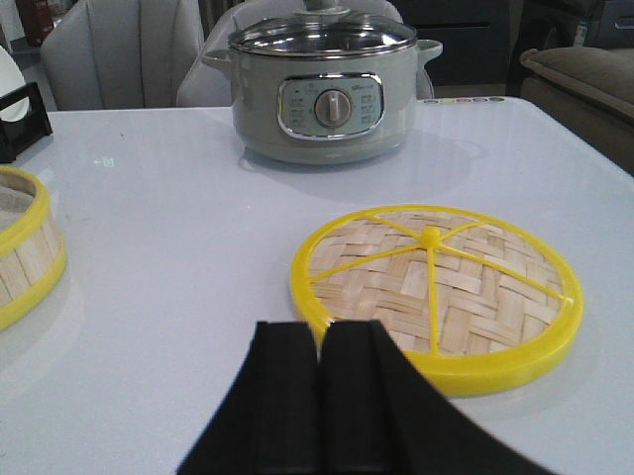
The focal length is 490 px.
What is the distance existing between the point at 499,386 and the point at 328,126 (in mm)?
342

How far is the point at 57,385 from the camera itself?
324mm

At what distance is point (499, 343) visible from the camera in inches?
12.36

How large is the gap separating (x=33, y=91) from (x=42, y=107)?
0.091ft

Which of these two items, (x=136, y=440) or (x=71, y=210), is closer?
(x=136, y=440)

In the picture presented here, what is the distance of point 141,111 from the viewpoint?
2.820 feet

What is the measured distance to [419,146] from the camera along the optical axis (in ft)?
2.213

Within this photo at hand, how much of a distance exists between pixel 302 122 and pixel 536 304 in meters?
0.323

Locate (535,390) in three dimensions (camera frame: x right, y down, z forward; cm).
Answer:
(13.9, 10.3, 30.9)

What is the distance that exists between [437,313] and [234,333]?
0.482ft

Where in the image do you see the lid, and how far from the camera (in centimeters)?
(436, 291), 34.3 centimeters

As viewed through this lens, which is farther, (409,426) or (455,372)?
(455,372)

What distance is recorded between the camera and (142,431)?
291 millimetres

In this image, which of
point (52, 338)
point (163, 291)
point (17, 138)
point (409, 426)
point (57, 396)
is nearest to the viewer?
point (409, 426)

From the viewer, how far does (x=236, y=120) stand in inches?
24.89

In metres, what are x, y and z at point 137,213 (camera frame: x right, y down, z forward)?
(-0.192, -0.014, 0.532)

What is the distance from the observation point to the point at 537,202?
52.5 centimetres

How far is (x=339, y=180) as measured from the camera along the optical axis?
0.589 metres
